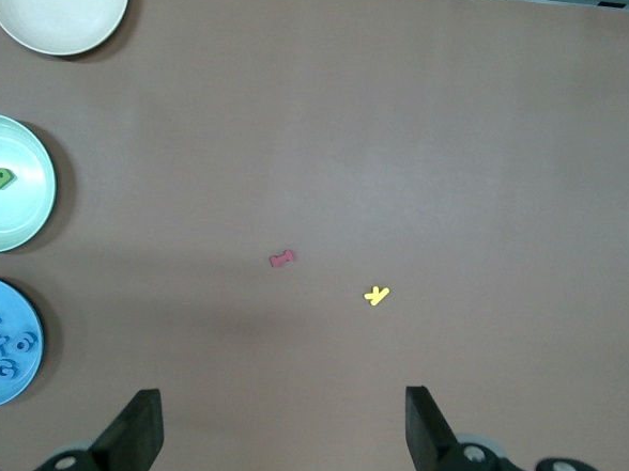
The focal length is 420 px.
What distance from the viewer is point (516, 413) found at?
0.615 metres

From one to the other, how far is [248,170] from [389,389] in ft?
1.269

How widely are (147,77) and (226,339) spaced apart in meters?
0.401

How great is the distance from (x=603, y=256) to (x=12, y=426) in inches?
36.45

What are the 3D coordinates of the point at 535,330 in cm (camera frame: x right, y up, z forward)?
(32.9, -14.2, 61.1)

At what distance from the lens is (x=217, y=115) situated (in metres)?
0.602

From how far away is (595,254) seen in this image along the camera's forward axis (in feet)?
1.989

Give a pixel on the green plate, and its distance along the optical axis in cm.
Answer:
[28,215], 60.1 cm

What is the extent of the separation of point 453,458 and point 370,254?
1.669 feet

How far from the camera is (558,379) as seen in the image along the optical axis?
613 millimetres

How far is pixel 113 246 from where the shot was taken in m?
0.609

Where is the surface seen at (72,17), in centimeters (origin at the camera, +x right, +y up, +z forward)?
(-34.9, 31.4, 59.4)

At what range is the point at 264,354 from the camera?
2.013 feet

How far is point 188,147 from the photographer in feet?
1.981

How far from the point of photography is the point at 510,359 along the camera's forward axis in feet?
2.010
